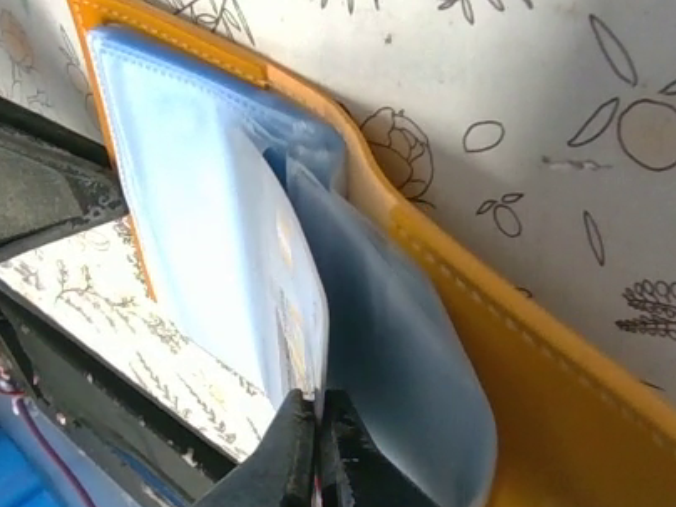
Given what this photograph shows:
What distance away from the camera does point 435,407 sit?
12.9cm

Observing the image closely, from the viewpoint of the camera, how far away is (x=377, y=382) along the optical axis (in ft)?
0.45

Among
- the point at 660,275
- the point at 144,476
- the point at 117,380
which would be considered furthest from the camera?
the point at 144,476

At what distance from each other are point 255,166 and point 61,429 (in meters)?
0.43

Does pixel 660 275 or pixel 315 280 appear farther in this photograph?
pixel 315 280

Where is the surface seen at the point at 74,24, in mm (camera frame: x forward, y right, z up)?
(174, -62, 54)

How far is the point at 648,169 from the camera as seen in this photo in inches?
3.66

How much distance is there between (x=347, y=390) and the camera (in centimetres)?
14.6

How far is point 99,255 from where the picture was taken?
260mm

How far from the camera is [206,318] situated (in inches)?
8.01

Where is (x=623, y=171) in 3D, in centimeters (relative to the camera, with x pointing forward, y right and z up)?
(9.6, 3.7, 1.0)

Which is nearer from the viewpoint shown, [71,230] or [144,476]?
[71,230]

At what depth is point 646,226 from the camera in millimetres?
97

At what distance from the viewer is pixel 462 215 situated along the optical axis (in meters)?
0.12

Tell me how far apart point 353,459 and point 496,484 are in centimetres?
5.0

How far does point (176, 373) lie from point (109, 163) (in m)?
0.10

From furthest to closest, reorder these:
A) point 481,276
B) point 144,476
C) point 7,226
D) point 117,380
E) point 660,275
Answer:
1. point 144,476
2. point 117,380
3. point 7,226
4. point 481,276
5. point 660,275

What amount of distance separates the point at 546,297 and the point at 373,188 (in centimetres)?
3.5

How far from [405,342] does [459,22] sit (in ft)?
0.18

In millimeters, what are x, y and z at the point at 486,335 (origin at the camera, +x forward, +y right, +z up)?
(124, 25, -14)

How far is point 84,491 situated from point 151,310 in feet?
1.14

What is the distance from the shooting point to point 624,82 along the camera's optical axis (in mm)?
90

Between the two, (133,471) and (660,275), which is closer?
(660,275)
